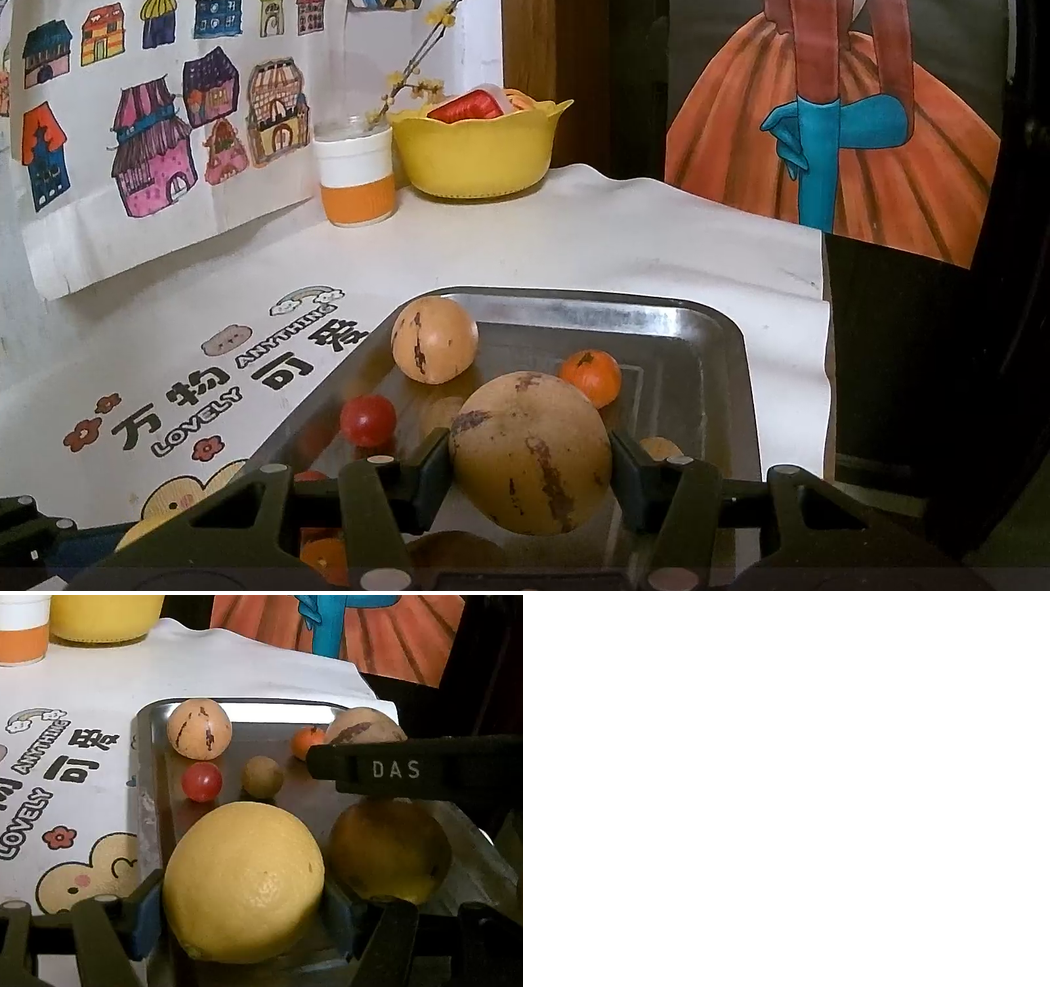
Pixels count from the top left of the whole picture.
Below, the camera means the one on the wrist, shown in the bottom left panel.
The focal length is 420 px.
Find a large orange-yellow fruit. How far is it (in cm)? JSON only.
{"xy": [388, 857], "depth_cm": 16.5}
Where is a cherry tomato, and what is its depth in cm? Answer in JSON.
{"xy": [202, 780], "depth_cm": 24.4}
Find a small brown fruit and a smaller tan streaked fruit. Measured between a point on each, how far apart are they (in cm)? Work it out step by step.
Small brown fruit: at (262, 775), depth ≈ 25.7 cm
Smaller tan streaked fruit: at (198, 729), depth ≈ 28.0 cm
Offset across the image ≈ 5.2 cm
Depth offset = 28.0 − 25.7 = 2.3 cm
Distance = √(offset across the image² + depth offset²) = √(5.2² + 2.3²) = 5.7 cm
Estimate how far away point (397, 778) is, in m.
0.135
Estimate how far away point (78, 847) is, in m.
0.201
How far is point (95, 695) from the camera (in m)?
0.377
